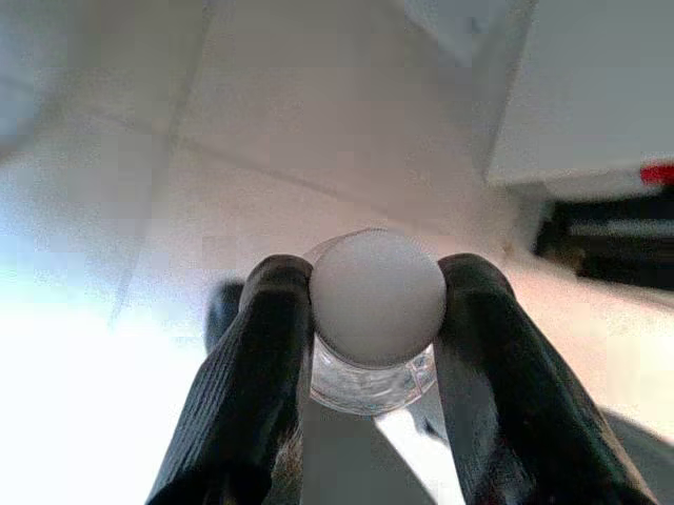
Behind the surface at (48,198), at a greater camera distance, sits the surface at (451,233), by 19 centimetres.
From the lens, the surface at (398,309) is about 9 centimetres away.
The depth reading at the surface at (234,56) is 59 centimetres.
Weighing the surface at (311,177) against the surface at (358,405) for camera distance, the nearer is the surface at (358,405).
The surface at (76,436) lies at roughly 57 centimetres from the camera.
